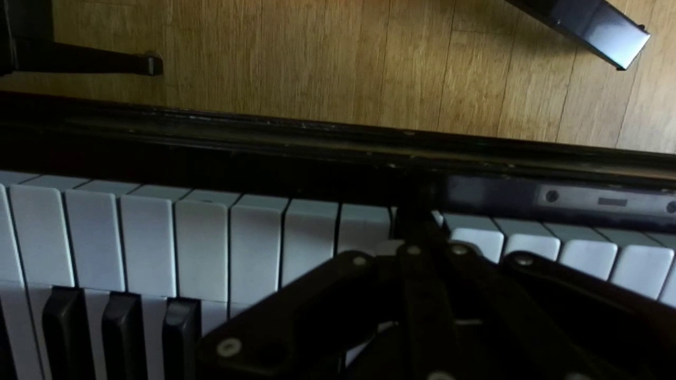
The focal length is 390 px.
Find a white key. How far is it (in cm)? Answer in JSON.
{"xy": [475, 230], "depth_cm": 16.1}
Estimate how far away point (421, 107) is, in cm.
87.4
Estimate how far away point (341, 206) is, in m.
0.176
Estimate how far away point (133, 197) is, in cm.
16.3
